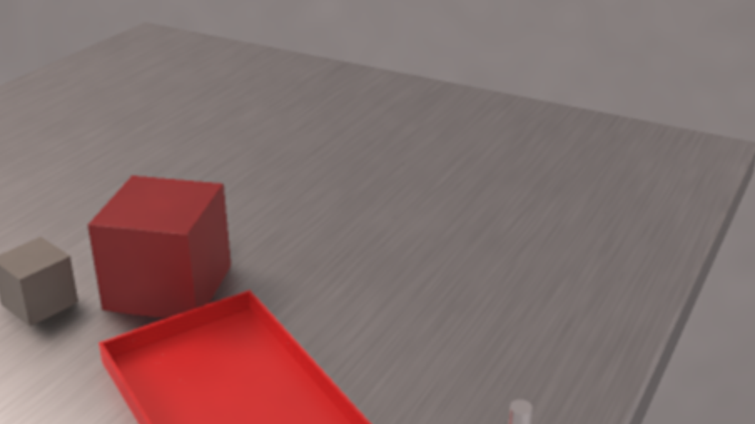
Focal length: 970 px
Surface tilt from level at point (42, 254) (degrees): 0°
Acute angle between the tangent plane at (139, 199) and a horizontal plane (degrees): 0°
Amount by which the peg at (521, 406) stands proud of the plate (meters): 0.06 m
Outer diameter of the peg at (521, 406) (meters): 0.01 m
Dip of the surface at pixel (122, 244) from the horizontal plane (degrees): 90°
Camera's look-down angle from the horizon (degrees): 30°
